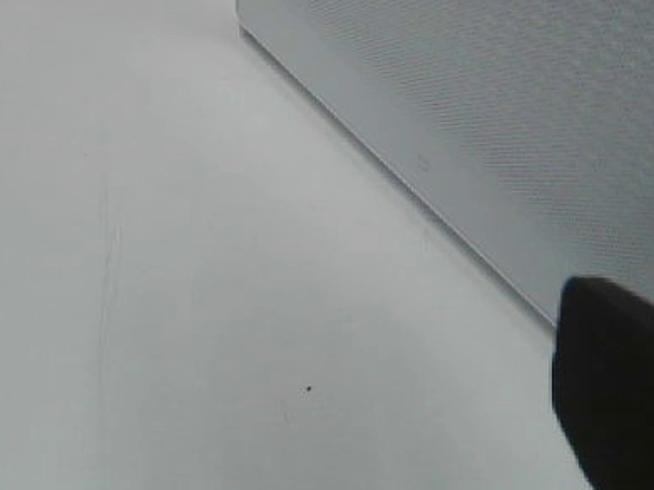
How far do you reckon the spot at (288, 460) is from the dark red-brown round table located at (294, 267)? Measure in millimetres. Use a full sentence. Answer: I'd need a view that shows the dark red-brown round table, and this one doesn't.
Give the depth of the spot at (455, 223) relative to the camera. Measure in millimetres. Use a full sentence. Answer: The camera depth at the spot at (455, 223) is 441 millimetres.
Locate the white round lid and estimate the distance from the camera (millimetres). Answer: There isn't a white round lid in this view.
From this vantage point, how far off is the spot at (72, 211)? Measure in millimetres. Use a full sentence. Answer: The estimated depth of the spot at (72, 211) from the camera is 441 millimetres.
